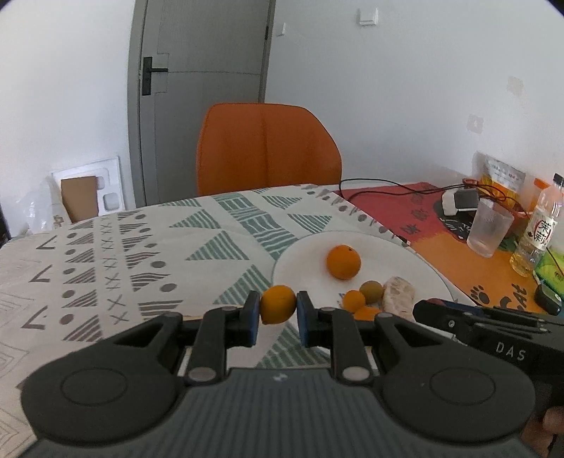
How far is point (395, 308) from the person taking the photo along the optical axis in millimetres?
251

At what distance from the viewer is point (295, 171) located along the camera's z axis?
2.667 feet

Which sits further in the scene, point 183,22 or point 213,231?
point 183,22

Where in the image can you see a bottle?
[536, 233]

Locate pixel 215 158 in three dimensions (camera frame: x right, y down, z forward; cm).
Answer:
(-16.5, -19.6, 63.5)

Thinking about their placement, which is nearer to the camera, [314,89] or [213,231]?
[213,231]

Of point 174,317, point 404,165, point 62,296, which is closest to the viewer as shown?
point 174,317

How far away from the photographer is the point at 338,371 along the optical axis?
2.39 inches

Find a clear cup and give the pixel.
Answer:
(489,227)

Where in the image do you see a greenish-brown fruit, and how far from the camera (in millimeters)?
(371, 291), 268 millimeters

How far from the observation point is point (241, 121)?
69.7 cm

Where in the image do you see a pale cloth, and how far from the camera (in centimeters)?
(148, 247), 32.3 centimeters

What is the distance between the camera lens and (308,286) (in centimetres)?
28.2

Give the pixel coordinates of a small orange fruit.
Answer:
(277, 305)

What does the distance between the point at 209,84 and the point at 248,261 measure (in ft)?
4.775

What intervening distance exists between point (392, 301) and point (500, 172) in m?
0.636

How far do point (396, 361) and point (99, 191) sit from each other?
66.52 inches

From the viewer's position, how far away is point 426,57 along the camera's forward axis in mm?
648

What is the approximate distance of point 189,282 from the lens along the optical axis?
279mm

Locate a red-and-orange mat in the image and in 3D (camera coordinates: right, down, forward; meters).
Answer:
(441, 229), at (0.347, -0.013, 0.491)

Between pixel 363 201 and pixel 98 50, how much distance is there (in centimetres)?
154.9

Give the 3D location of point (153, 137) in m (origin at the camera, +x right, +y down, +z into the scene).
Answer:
(-0.751, -0.582, 1.346)

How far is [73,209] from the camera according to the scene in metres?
1.200
